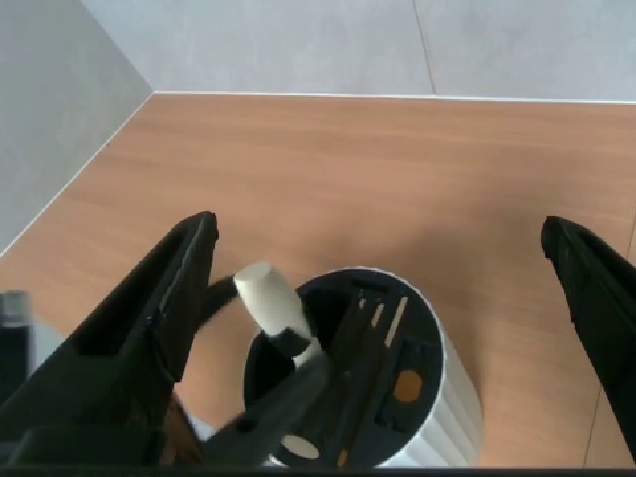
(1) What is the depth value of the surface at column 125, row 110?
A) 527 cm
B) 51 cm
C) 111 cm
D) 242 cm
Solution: C)
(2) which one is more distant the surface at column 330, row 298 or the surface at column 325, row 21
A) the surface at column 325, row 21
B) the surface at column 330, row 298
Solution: A)
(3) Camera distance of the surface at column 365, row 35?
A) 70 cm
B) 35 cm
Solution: A)
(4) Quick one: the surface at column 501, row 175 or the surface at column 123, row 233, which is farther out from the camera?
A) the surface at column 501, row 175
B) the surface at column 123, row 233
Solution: B)
